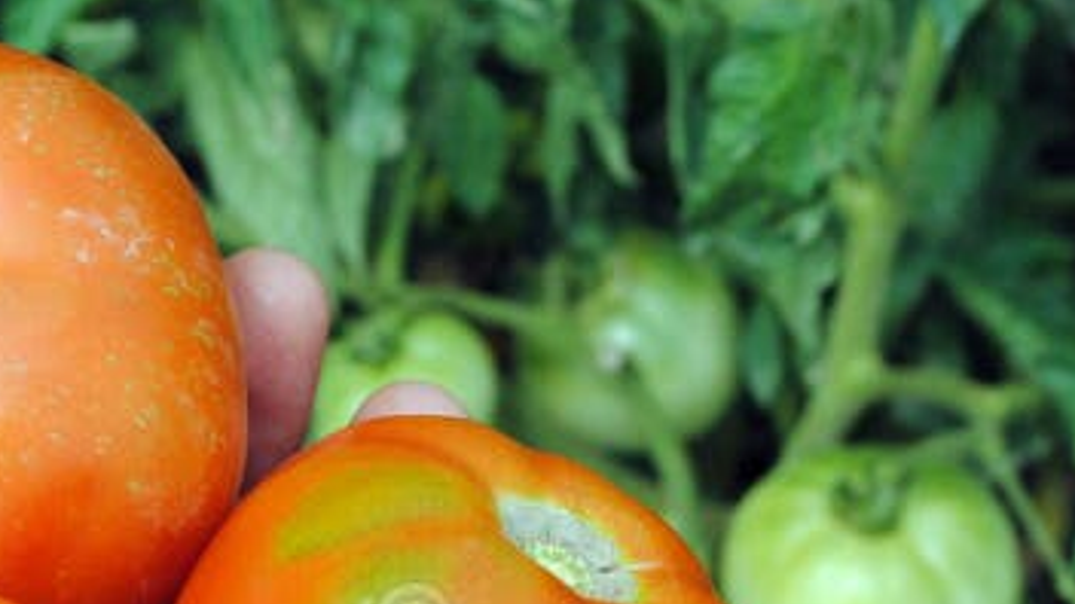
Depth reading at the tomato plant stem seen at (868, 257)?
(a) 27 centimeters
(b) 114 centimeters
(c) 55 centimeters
(c)

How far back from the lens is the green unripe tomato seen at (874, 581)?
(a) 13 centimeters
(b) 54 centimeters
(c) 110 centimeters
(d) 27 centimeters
(b)

